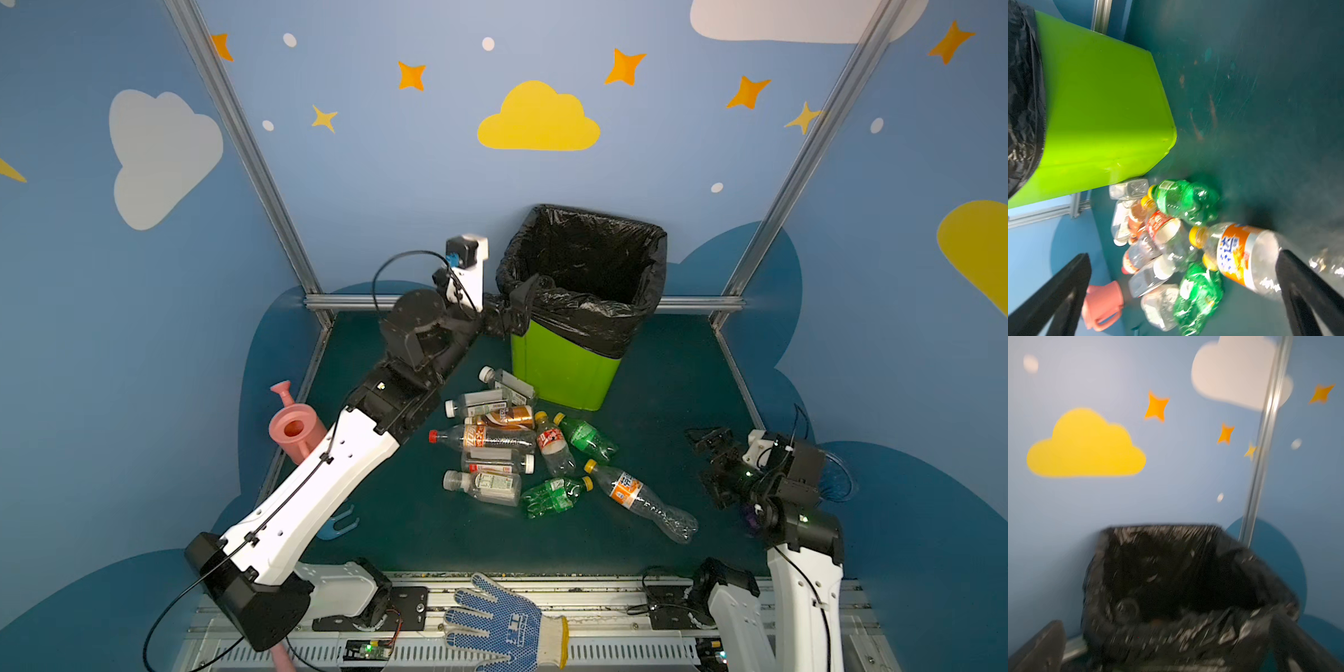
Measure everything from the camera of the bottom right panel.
How much up or down, in gripper terms, separates the jaws' aim from the bag near (1160, 626)? Roughly is fine.
Answer:
Down by 0.13 m.
fingertips to the bag near (1160, 626), forward component along the approach axis only? Roughly is fine.
Answer:
0.08 m.
